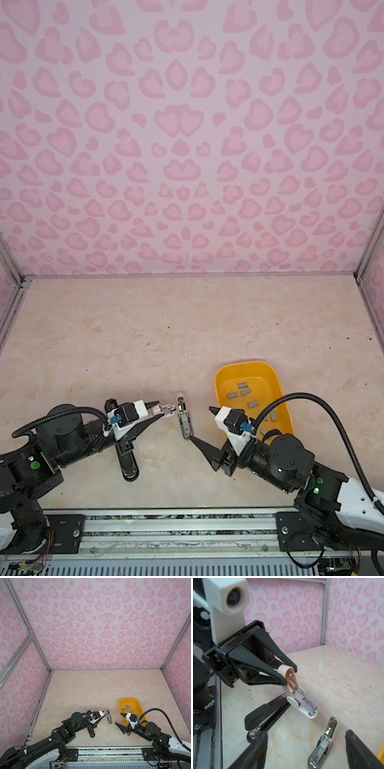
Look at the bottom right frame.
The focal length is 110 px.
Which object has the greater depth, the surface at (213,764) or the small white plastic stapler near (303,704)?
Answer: The surface at (213,764) is the farther one.
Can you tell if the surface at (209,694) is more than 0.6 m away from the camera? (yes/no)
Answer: No.
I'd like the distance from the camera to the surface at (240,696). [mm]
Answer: About 429 mm.
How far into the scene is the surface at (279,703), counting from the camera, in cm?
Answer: Estimated at 32.3 cm.
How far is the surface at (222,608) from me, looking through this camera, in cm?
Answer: I'd say 11.8 cm.
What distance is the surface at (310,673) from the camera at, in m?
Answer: That's 0.513 m.
